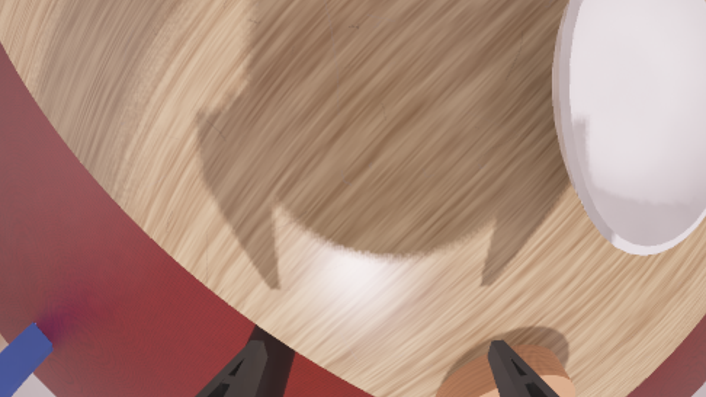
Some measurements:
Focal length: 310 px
**Question:** Quick one: depth of pixel (326, 319) in cm?
**Answer:** 10.9

**Question:** Checking: how far is pixel (156, 390) from my camera right now in cm?
**Answer:** 150.2

**Question:** Would the bowl @ (642, 101) be more than 20 cm from the camera in this shot? Reply YES or NO.
**Answer:** NO.

**Question:** Pixel (188, 387) or pixel (504, 10): which one is farther away from the camera?
**Answer:** pixel (188, 387)

**Question:** camera to pixel (439, 182) distance pls
Use cm.
**Answer:** 9.1

